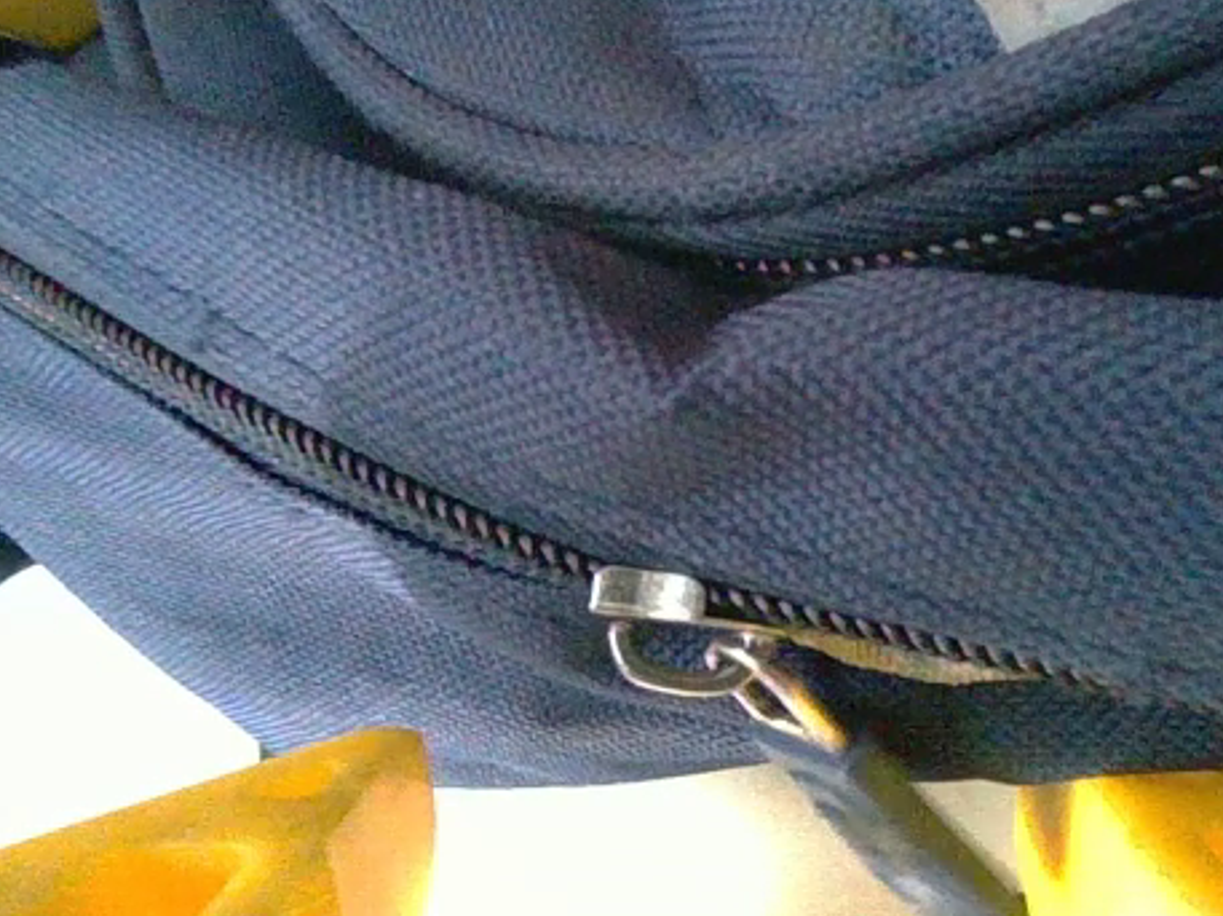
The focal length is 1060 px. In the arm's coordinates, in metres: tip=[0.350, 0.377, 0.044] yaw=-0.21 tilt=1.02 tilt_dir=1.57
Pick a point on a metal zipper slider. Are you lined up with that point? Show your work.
Metal zipper slider: pixel (659, 595)
Spot straight below the gripper: (718, 779)
Gap right in the image ≈ 0.004 m
Gap up in the image ≈ 0.008 m
Image right, in the arm's axes = (cos(yaw), sin(yaw)) = (cos(-0.21), sin(-0.21)) = (0.978, -0.208)
Image up, in the arm's axes = (-sin(yaw), cos(yaw)) = (0.208, 0.978)
Move = gap right × image right + gap up × image up = 0.004 × (0.978, -0.208) + 0.008 × (0.208, 0.978) = (0.006, 0.007) m
Goal = tip + move = (0.350, 0.377) + (0.006, 0.007) = (0.356, 0.384) m
Length of the move = √(0.006² + 0.007²) = 0.009 m
Lined up (within 0.02 m)? 0.009 < 0.02, so yes
